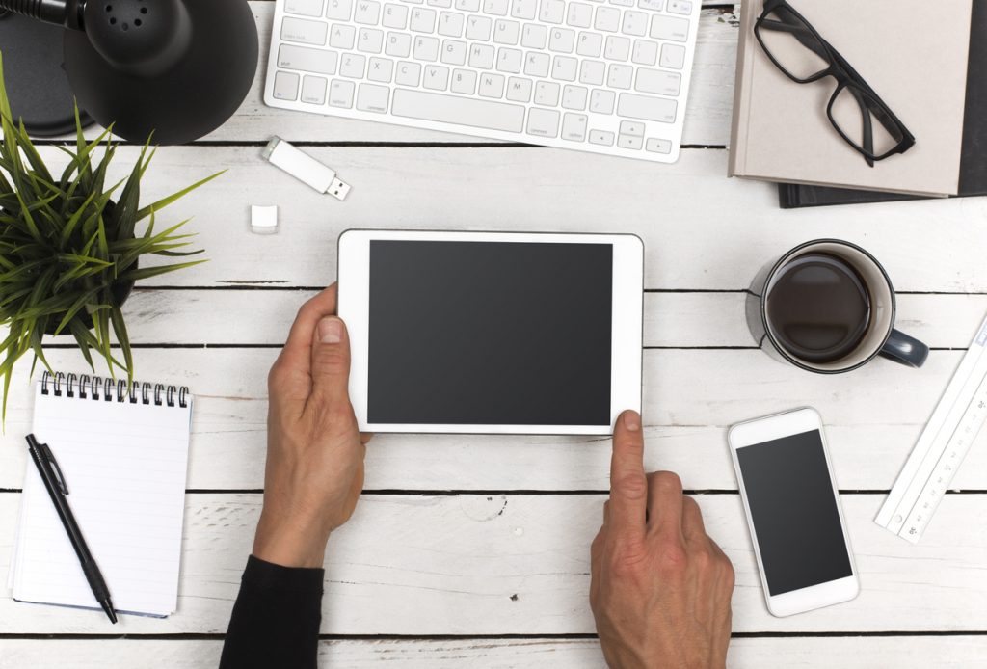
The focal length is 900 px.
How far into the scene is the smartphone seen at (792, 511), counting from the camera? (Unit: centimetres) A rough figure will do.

60 cm

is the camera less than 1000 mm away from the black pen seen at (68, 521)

Yes

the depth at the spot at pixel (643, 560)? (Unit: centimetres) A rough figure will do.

59 cm

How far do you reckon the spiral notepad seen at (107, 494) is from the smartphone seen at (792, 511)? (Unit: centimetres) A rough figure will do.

46 cm

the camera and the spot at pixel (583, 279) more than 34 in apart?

No

